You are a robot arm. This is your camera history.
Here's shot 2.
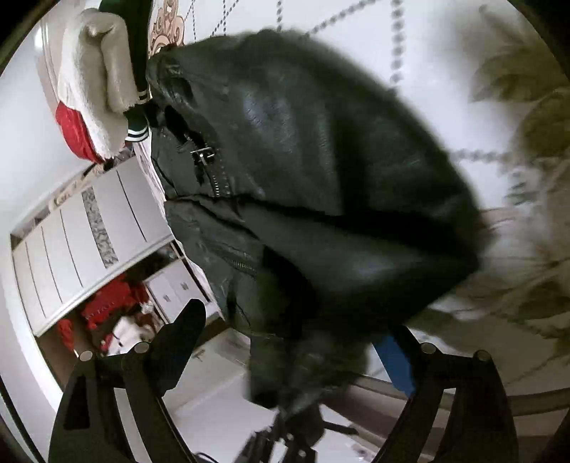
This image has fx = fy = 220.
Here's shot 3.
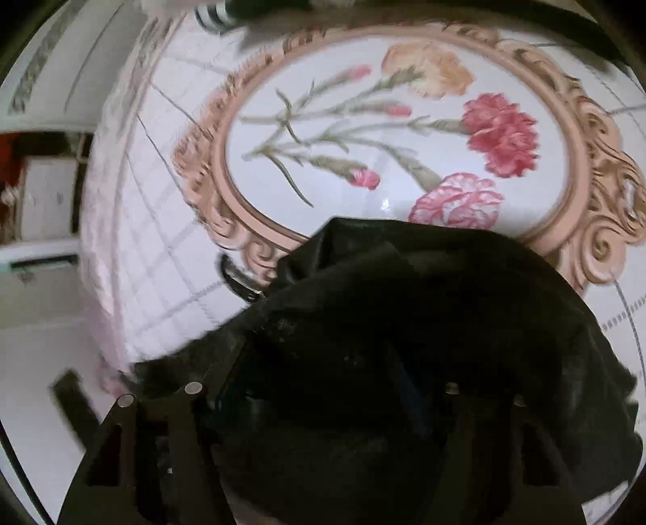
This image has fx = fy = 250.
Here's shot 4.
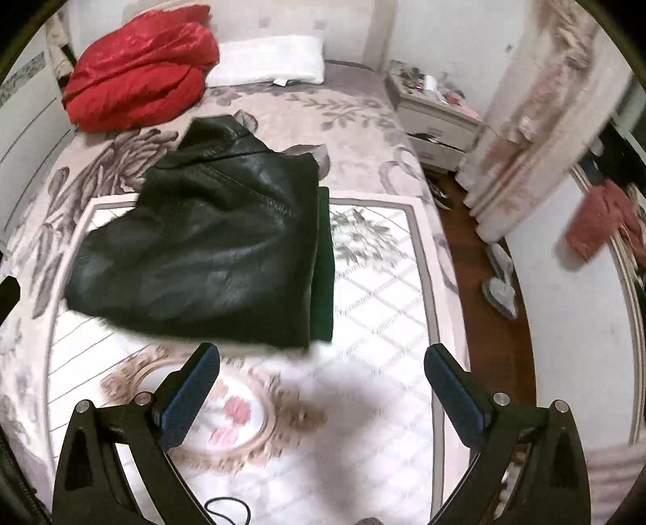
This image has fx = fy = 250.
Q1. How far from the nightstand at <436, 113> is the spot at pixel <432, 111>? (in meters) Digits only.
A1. 0.03

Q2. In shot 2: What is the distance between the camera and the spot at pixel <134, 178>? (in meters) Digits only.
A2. 1.60

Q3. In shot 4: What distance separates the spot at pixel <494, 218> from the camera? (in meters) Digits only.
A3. 1.03

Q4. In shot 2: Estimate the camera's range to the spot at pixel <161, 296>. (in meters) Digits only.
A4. 1.59

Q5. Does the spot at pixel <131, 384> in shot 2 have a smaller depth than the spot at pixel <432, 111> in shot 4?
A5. yes

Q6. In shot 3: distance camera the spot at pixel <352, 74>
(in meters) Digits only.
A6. 0.12

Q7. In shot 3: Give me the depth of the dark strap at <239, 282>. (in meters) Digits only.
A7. 0.19

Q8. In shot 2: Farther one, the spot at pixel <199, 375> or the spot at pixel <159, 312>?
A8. spot at pixel <199, 375>

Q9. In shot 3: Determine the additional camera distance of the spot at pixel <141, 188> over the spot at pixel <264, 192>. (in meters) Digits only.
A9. 0.10

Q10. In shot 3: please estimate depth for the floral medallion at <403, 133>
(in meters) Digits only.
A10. 0.12

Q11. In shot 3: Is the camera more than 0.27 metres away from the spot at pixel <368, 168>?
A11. no

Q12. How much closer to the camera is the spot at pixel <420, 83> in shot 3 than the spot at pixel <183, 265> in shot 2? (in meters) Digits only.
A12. 1.60

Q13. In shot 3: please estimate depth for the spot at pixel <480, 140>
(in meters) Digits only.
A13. 0.10

